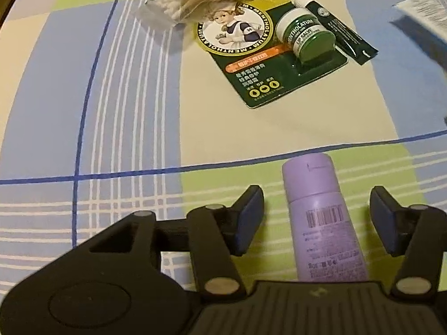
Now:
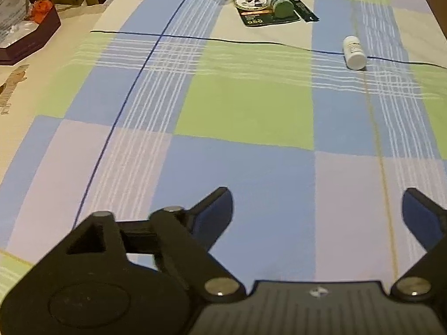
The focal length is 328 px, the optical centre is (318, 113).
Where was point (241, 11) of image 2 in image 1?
[222, 62]
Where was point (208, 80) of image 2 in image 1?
hidden
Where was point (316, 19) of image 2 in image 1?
[373, 51]
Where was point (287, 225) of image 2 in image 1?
out of view
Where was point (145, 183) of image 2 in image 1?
out of view
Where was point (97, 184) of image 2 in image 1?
out of view
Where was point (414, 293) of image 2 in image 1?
on the gripper
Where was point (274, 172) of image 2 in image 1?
out of view
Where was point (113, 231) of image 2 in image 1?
on the gripper
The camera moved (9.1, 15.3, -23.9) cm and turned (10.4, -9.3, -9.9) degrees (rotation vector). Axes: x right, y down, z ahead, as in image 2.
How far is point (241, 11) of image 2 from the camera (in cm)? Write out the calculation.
Match in image 1: (222, 62)
Lens distortion: too large to triangulate
Depth by eye ≈ 47.4 cm
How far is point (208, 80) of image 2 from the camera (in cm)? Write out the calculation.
Match in image 1: hidden, so can't triangulate
Depth by eye ≈ 36.4 cm
